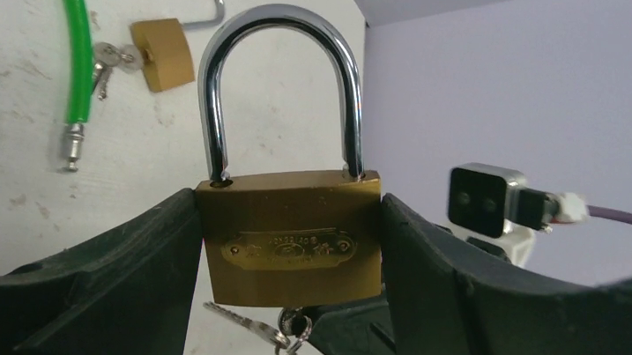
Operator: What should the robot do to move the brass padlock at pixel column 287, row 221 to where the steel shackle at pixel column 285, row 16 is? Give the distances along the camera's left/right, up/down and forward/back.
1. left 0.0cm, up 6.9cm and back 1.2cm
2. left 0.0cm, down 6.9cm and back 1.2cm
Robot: 1. left 0.0cm, up 6.9cm and back 1.2cm
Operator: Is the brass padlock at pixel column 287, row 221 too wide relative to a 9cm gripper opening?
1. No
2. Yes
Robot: 1. No
